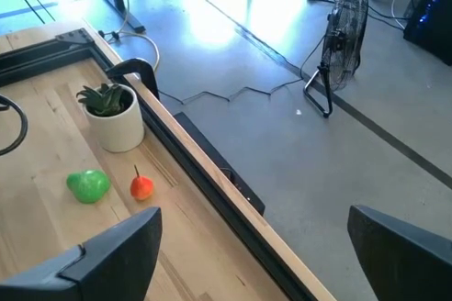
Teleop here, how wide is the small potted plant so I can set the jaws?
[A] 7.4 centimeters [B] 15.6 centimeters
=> [A] 7.4 centimeters
